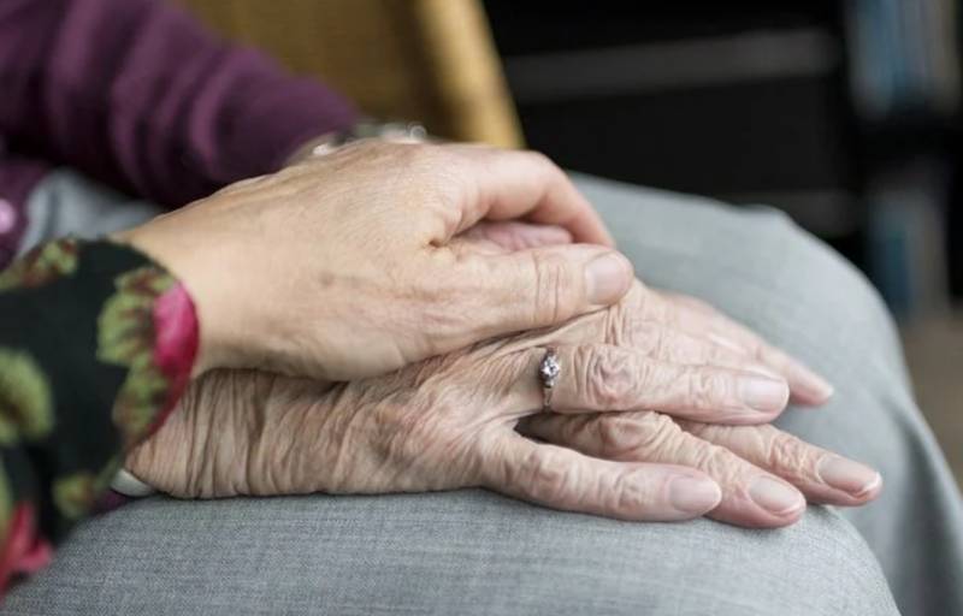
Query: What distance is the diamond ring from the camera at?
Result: It's roughly 0.573 metres from the lens.
